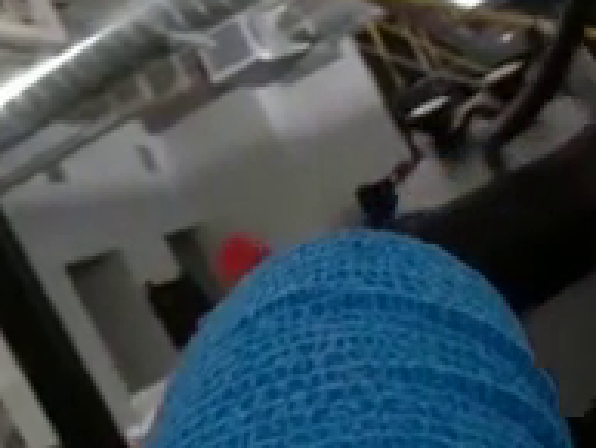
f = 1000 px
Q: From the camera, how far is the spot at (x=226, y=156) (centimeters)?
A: 574.1 centimeters
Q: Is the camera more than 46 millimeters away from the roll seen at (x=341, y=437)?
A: yes
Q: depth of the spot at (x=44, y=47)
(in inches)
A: 180.3 inches
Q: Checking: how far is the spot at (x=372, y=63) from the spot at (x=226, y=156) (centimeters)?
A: 97.6 centimeters
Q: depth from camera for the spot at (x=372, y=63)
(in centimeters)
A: 579.0 centimeters
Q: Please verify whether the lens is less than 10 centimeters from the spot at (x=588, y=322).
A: no
